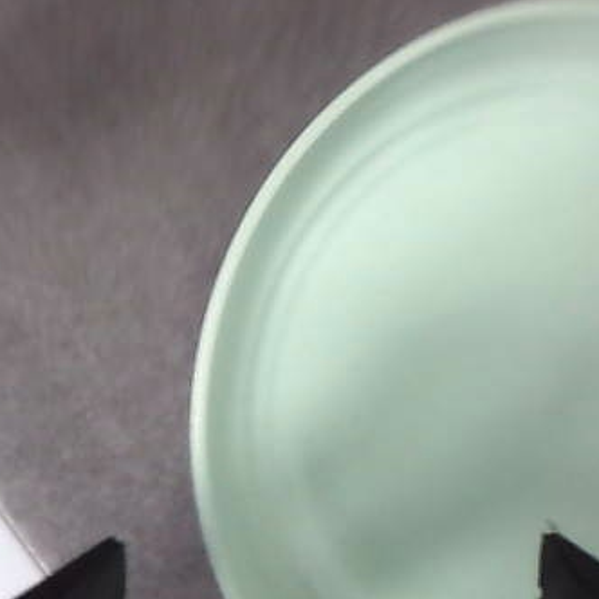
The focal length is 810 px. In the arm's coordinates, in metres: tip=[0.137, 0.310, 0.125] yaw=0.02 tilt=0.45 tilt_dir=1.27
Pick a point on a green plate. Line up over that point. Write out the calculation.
Green plate: at (563, 276)
Where the gripper would land: (282, 502)
Error right in the image ~ 0.078 m
Error up in the image ~ 0.062 m
Image right, in the arm's axes = (cos(yaw), sin(yaw)) = (cos(0.02), sin(0.02)) = (1.000, 0.020)
Image up, in the arm's axes = (-sin(yaw), cos(yaw)) = (-0.020, 1.000)
Move = error right * image right + error up * image up = 0.078 * (1.000, 0.020) + 0.062 * (-0.020, 1.000) = (0.077, 0.064) m
Target = tip + move = (0.137, 0.310) + (0.077, 0.064) = (0.214, 0.374) m
Distance to move = sqrt(0.077**2 + 0.064**2) = 0.100 m
Lined up before the move (within 0.02 m)? 0.100 >= 0.02, so no
